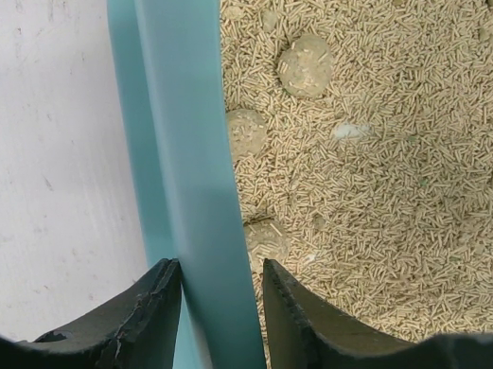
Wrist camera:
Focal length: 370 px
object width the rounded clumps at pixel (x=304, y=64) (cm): 3.2
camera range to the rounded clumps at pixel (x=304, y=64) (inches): 8.1
